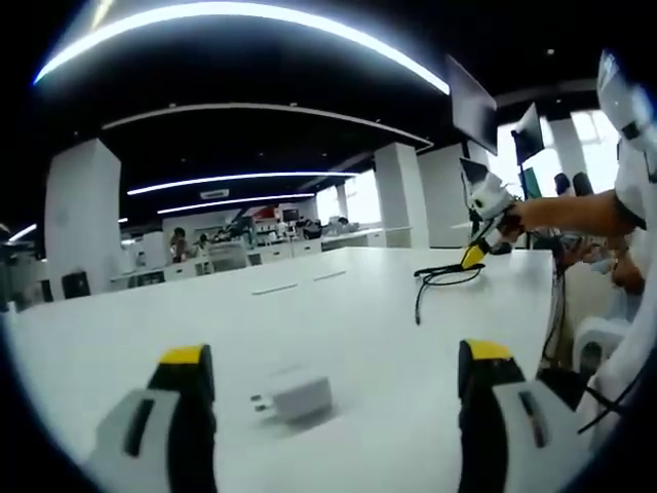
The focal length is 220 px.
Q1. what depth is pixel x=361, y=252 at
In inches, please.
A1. Roughly 45.1 in.

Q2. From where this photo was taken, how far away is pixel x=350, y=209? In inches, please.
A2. Roughly 249.3 in.

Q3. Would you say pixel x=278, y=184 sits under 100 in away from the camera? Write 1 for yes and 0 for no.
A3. 0

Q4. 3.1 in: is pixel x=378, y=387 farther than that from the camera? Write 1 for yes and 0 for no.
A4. 1

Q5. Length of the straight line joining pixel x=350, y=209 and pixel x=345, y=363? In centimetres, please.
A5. Roughly 625.6 cm.

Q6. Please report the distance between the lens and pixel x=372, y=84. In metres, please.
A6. Roughly 2.473 m.

